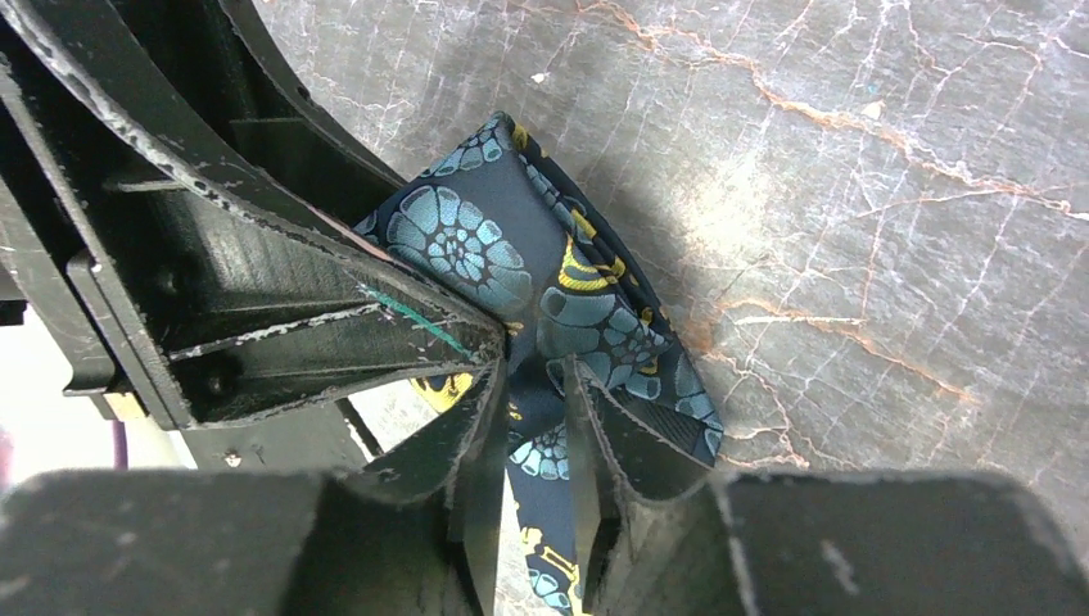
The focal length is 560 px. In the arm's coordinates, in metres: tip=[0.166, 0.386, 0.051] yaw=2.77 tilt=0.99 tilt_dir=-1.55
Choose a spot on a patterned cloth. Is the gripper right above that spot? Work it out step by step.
Patterned cloth: pixel (493, 223)
Going straight down, the gripper lands at: (541, 371)
Gap right in the picture ≈ -0.003 m
Gap up in the picture ≈ 0.038 m
Picture right, in the arm's axes = (cos(yaw), sin(yaw)) = (cos(2.77), sin(2.77)) = (-0.932, 0.363)
Picture up, in the arm's axes = (-sin(yaw), cos(yaw)) = (-0.363, -0.932)
Move = gap right × picture right + gap up × picture up = -0.003 × (-0.932, 0.363) + 0.038 × (-0.363, -0.932) = (-0.011, -0.037) m
New position = tip + move = (0.166, 0.386) + (-0.011, -0.037) = (0.155, 0.349) m
Length of the move = √((-0.011)² + (-0.037)²) = 0.039 m
Lined up (within 0.02 m)? 0.039 ≥ 0.02, so no
